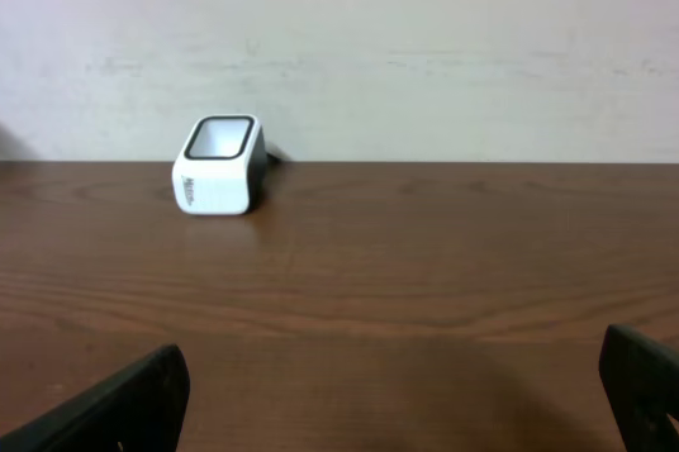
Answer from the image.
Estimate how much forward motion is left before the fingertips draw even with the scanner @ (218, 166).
around 36.6cm
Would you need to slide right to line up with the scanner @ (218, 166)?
no
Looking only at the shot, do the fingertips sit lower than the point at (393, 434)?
no
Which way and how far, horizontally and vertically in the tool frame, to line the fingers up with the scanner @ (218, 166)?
18.5cm left; 6.1cm down
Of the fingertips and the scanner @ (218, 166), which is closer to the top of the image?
the scanner @ (218, 166)
